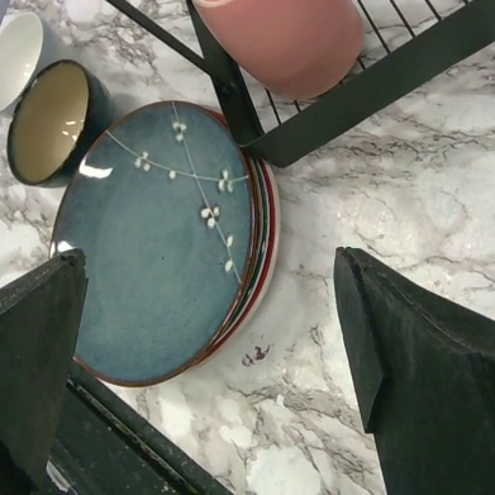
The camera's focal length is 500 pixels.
Operator: If the camera turned away from the dark teal-blue plate at <158, 210> by mistake, from which edge of the view would the dark teal-blue plate at <158, 210> leave, right or left?
A) left B) right
Robot: A)
Operator: What sign is the dark bowl at <63, 112>'s horizontal offset from centre if leftward counts as positive, negative or positive?
A) positive B) negative
Robot: A)
